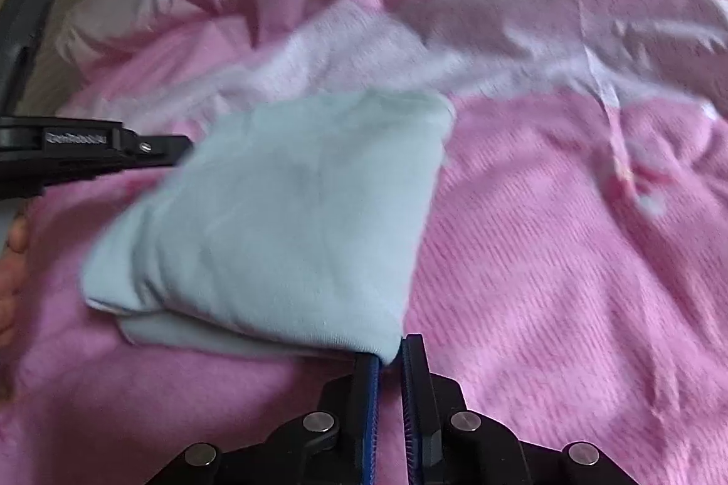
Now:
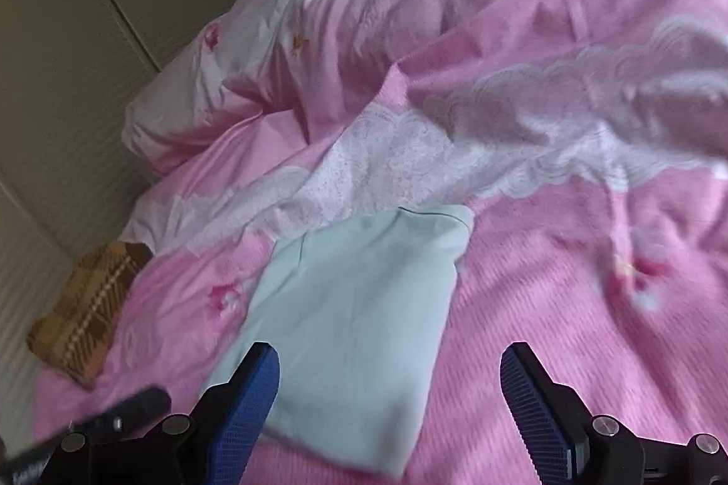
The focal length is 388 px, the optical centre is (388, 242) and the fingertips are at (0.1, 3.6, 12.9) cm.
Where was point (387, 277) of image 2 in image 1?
[356, 151]
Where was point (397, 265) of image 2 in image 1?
[369, 141]
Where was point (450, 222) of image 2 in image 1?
[433, 105]
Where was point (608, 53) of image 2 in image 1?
out of view
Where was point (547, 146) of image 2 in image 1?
[529, 62]
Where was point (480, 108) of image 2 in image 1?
[463, 16]
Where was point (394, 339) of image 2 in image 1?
[367, 208]
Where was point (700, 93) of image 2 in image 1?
[694, 38]
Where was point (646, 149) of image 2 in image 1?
[635, 79]
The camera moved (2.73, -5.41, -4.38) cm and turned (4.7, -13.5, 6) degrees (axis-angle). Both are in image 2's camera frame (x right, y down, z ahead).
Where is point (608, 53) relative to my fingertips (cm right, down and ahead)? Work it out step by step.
Match in image 1: out of view, so can't triangulate
Depth ≈ 23.5 cm
Right of the camera ≈ 16.8 cm
Down from the camera ≈ -14.5 cm
From the fingertips = (right, down, depth) − fingertips = (16.8, -14.5, 23.5) − (0.1, 3.6, 12.9) = (16.7, -18.1, 10.6) cm
Between the fingers? no
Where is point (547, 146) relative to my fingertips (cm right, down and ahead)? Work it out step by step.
Match in image 1: (529, 62)
Lens distortion: too large to triangulate
Depth ≈ 27.8 cm
Right of the camera ≈ 12.4 cm
Down from the camera ≈ -7.5 cm
From the fingertips = (right, down, depth) − fingertips = (12.4, -7.5, 27.8) − (0.1, 3.6, 12.9) = (12.3, -11.1, 14.9) cm
Between the fingers? no
